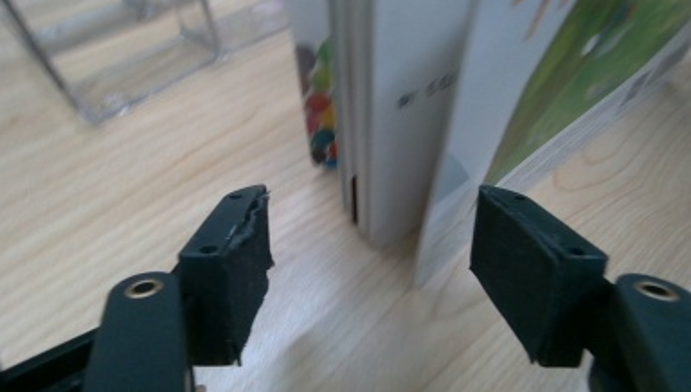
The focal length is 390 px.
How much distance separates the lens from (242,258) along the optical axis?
7.4 centimetres

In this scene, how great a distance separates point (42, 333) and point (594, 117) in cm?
21.3

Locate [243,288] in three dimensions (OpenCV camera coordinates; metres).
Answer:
(-0.020, 0.018, 0.076)

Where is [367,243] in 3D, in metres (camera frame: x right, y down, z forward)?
(0.008, 0.017, 0.142)

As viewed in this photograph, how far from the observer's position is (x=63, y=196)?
163mm

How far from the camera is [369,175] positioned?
0.11 metres

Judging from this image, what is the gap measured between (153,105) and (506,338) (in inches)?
7.74

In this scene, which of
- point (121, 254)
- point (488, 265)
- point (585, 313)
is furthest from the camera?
point (121, 254)

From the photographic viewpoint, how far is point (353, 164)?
11.7cm

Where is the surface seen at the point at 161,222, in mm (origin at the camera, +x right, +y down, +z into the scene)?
(-73, 10, 152)

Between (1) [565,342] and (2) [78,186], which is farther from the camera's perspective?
(2) [78,186]

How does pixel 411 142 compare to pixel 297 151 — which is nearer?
pixel 411 142

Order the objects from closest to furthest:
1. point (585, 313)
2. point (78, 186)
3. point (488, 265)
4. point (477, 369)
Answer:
point (585, 313)
point (488, 265)
point (477, 369)
point (78, 186)

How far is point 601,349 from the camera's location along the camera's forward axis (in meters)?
0.06

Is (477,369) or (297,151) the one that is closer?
(477,369)

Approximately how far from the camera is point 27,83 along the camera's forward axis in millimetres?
227

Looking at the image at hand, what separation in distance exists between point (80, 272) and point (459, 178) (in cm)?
13.5

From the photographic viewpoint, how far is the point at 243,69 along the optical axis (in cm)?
22.4

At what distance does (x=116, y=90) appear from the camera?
0.21 m

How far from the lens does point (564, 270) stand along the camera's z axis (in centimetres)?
6.3

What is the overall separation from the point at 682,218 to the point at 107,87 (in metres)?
0.28

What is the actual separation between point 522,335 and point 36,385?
81mm
